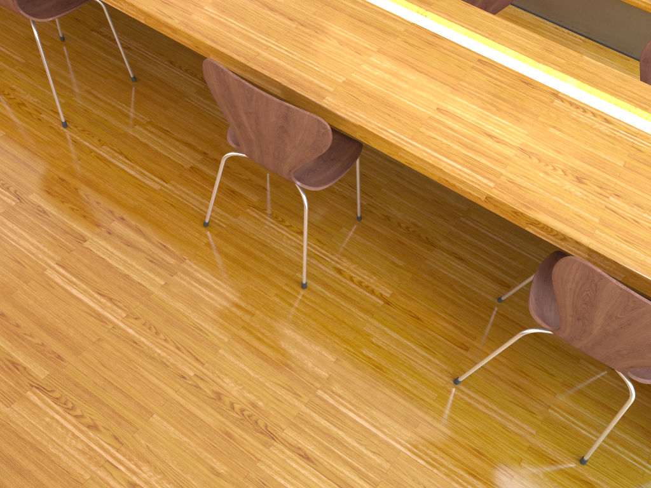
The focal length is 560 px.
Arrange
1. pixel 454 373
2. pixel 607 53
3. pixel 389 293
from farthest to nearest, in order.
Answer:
pixel 607 53 > pixel 389 293 > pixel 454 373

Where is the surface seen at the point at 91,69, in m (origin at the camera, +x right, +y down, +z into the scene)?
(-0.97, -0.72, 2.34)

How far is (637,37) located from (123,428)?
3.57m

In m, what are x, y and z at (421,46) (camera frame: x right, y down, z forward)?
(0.29, -0.59, 1.69)

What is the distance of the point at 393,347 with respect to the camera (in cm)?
176

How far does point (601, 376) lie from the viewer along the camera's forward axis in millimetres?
1799

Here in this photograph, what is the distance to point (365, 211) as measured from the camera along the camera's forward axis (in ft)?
6.81

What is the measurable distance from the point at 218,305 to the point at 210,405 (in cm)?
32

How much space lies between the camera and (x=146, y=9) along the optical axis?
1622mm

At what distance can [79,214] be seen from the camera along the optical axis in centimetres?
190

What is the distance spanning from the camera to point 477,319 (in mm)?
1863

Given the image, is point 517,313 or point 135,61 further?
point 135,61

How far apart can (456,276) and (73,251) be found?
1276 millimetres

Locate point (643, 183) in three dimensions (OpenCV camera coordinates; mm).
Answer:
(823, -155, 1458)

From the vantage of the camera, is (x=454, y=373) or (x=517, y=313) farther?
(x=517, y=313)

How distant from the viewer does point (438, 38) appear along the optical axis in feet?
5.68

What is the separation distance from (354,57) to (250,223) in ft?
2.23

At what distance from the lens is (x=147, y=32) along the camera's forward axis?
254 centimetres

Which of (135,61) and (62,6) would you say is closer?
(62,6)

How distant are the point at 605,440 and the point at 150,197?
166cm

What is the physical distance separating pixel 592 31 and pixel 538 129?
8.29 feet

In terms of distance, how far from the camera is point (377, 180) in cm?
218

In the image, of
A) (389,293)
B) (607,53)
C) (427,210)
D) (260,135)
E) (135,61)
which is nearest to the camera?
(260,135)
